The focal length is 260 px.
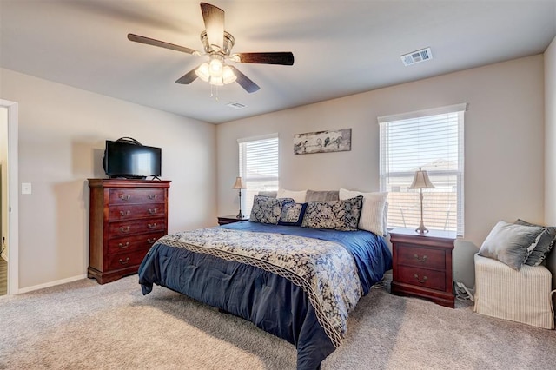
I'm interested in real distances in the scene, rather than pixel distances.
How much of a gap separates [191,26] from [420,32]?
6.28 feet

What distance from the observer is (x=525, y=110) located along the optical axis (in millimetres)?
2607

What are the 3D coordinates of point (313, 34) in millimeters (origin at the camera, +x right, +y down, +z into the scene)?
(302, -1296, 2201)

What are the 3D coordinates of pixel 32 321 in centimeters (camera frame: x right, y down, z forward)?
(-216, 121, 226)

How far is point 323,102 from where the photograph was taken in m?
3.92

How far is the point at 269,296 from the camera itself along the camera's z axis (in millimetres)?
1783

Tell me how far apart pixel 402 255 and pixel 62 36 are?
12.6 ft

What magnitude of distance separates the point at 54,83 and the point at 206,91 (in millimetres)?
1814

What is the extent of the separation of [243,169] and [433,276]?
3459 mm

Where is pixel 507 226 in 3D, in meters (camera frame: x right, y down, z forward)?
(2.21, 0.40, 2.46)

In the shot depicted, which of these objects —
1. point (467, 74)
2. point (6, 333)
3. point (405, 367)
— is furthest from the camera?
point (467, 74)

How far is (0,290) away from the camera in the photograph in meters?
2.99

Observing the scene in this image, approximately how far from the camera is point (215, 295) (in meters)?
2.11

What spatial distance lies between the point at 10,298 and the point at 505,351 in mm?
4545

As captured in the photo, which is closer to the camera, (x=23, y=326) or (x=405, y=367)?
(x=405, y=367)

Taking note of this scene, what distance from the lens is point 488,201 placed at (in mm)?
2781

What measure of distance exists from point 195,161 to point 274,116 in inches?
68.4

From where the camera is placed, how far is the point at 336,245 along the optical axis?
218 cm

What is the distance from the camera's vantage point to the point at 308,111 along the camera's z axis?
13.4ft

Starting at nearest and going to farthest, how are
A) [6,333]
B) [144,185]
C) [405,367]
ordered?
[405,367] → [6,333] → [144,185]

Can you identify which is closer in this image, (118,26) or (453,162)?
(118,26)

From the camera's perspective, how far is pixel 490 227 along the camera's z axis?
2.77 meters

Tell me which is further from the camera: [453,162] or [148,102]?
[148,102]
